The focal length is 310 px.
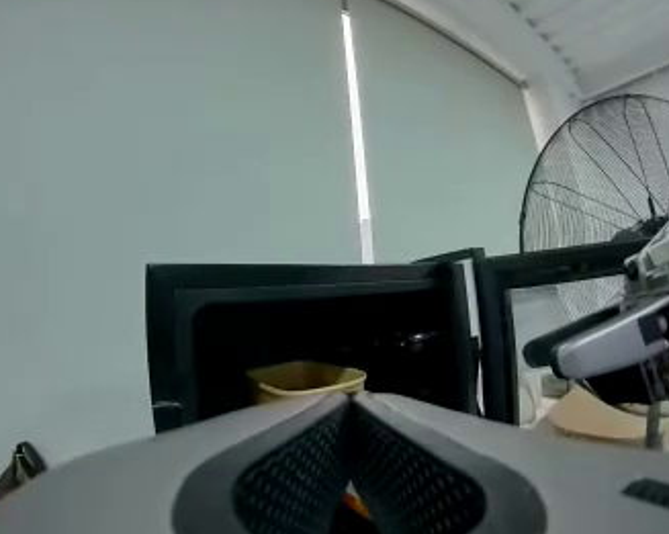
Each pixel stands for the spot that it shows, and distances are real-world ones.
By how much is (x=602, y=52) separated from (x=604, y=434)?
3.15 meters

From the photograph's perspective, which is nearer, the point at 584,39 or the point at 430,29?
the point at 430,29

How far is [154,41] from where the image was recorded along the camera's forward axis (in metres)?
0.76

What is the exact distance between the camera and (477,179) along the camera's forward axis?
4.900 ft

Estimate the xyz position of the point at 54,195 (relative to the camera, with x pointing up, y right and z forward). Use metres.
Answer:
(0.169, -0.708, 0.612)

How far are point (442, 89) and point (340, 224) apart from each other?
1074mm

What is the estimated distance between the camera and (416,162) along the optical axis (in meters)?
1.26

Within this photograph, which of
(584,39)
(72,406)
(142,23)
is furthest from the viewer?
(584,39)

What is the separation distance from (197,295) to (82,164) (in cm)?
74.6

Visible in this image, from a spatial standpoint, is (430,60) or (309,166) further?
(430,60)

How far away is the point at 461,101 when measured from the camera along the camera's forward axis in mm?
1529

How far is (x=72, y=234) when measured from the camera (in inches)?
24.97

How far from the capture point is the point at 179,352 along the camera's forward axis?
22.1 centimetres

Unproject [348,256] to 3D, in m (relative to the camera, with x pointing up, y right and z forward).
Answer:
(0.034, 0.049, 1.041)

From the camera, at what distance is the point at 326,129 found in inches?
41.35

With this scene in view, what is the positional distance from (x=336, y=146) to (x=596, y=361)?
104.6 centimetres

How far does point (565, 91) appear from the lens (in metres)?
2.19
